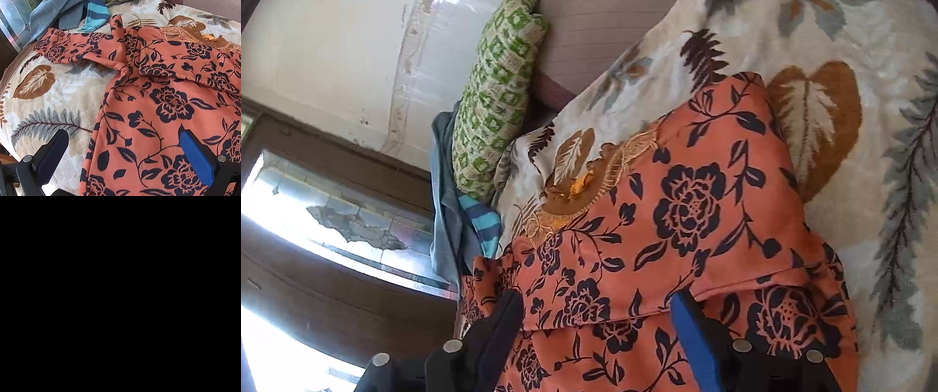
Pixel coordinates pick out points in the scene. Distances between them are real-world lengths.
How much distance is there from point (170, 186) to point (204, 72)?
0.717 feet

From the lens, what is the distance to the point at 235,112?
173mm

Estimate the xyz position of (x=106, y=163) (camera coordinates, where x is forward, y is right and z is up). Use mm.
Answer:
(182, -22, -99)

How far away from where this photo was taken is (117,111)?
21.5 cm

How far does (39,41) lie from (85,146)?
48.4cm

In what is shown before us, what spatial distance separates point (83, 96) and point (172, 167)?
196 millimetres

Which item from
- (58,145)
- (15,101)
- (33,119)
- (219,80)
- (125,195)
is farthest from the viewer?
(15,101)

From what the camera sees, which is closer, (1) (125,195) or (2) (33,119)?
(1) (125,195)

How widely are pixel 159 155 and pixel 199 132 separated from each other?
7.4 cm

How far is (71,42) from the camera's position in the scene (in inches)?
14.40

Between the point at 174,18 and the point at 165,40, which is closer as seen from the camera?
the point at 165,40

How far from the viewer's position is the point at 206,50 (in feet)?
0.799

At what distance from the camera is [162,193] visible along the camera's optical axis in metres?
0.151

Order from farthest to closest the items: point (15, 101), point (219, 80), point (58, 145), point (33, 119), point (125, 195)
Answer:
point (15, 101) > point (33, 119) > point (219, 80) > point (125, 195) > point (58, 145)

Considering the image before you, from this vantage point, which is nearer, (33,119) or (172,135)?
(172,135)

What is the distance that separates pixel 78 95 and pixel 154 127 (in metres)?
0.150

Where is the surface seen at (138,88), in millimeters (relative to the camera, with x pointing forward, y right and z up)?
(238, 33, 18)

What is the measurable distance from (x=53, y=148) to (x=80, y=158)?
0.129 metres

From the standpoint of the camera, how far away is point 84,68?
0.961 ft

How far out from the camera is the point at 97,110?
22.4 centimetres

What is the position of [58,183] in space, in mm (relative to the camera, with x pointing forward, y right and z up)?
(192, -117, -162)

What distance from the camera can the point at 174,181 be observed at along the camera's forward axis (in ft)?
0.508

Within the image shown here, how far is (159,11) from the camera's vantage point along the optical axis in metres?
0.396
